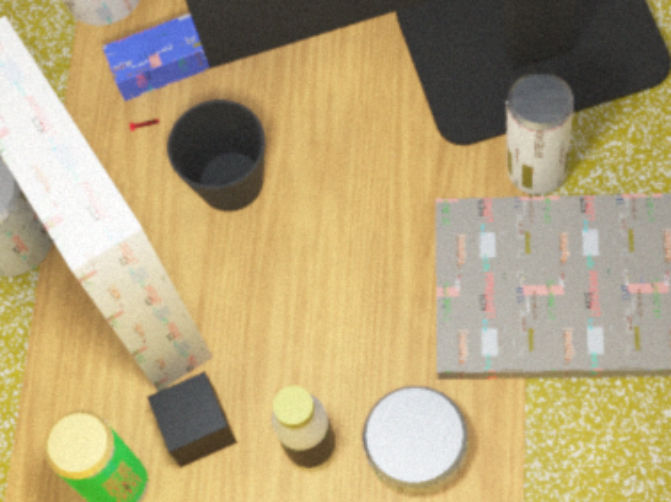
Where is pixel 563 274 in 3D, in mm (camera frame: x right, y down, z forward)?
(192, 19, 1302)

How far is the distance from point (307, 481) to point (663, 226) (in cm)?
36.8

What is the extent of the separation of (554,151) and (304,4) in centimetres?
23.9

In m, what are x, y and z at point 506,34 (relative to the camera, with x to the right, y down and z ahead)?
(0.152, -0.192, 1.367)

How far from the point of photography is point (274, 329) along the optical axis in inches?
52.44

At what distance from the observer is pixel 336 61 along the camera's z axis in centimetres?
142.4

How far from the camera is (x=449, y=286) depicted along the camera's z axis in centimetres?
130.8

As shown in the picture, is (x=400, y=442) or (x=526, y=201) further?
(x=526, y=201)

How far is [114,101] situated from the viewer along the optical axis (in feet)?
4.697

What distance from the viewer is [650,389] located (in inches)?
50.39

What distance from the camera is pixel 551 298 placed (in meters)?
1.295

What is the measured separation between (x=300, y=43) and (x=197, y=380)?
35.2 cm

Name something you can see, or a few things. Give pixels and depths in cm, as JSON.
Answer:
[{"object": "box", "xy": [77, 203], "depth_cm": 107.5}, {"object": "book", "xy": [574, 288], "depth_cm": 129.6}]

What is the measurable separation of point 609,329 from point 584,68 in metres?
0.252

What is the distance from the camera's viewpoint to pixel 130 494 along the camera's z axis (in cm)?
125.0

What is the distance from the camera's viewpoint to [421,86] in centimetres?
140.0
